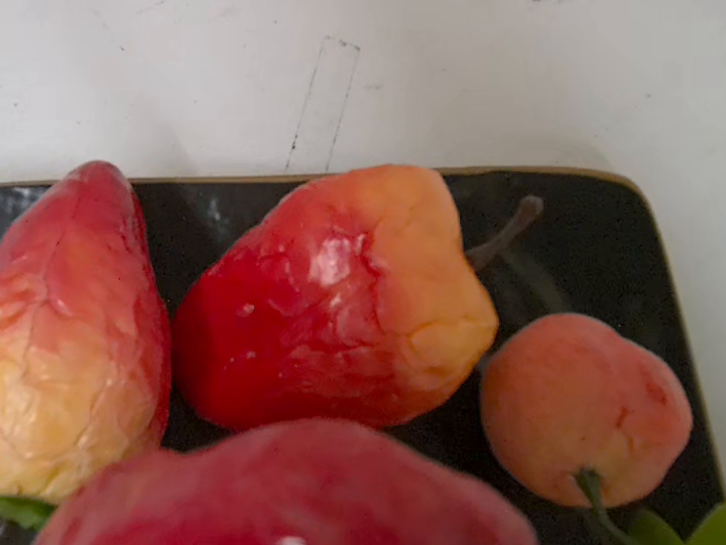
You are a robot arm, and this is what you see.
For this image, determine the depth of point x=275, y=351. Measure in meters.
0.145 m.
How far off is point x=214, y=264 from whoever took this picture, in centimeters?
I'd say 15.8 cm.
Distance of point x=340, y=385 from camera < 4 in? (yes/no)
No
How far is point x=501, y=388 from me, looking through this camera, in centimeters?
Close to 16.6 cm.
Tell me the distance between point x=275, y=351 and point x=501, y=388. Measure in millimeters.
They're about 54 mm apart.
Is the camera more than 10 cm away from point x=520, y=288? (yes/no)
Yes
